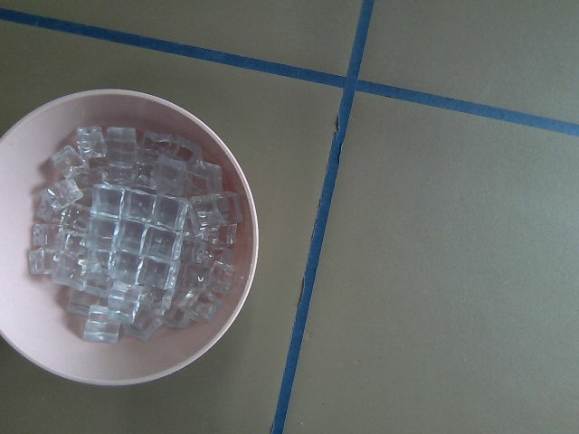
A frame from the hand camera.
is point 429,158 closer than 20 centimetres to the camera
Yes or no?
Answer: No.
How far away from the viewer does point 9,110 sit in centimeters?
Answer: 37.9
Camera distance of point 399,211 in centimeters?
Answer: 37.5
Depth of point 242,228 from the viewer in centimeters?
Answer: 32.0
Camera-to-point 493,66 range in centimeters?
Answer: 37.2
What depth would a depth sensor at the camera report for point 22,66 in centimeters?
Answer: 37.8
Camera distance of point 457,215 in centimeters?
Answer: 37.5
